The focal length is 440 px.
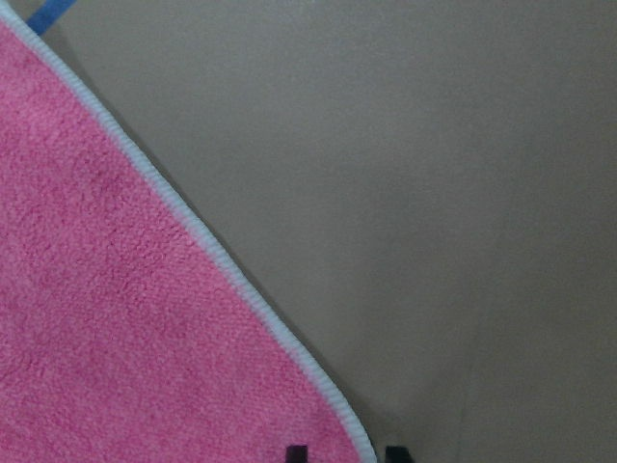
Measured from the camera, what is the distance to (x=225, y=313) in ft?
0.563

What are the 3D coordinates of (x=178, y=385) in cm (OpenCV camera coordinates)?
(-5.1, 6.2, 17.6)

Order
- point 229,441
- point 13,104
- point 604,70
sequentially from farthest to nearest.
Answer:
point 13,104 → point 229,441 → point 604,70

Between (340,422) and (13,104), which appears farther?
(13,104)

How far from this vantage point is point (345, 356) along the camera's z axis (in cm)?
16.4

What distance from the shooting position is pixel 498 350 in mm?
153

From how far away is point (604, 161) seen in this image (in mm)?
147

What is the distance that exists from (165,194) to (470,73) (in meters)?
0.123

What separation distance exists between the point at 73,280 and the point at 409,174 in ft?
0.469

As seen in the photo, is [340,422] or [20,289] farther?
[20,289]

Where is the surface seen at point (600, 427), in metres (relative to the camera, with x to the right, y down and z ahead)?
(0.097, 0.066, 0.147)

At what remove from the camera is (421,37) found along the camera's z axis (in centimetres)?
15.9

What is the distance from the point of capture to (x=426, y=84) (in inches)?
6.25

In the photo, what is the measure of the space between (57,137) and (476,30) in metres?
0.171

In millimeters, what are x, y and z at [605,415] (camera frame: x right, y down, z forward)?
(98, 61, 146)

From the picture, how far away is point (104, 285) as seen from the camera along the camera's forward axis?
0.601 feet

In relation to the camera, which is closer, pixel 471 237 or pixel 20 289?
pixel 471 237

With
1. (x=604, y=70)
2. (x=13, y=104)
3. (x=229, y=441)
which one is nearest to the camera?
(x=604, y=70)

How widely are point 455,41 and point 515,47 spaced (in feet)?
0.066

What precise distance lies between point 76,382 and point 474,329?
6.31 inches

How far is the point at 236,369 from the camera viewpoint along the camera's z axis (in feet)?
0.562

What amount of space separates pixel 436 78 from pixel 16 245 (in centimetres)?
18.5

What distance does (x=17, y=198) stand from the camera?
0.193 meters
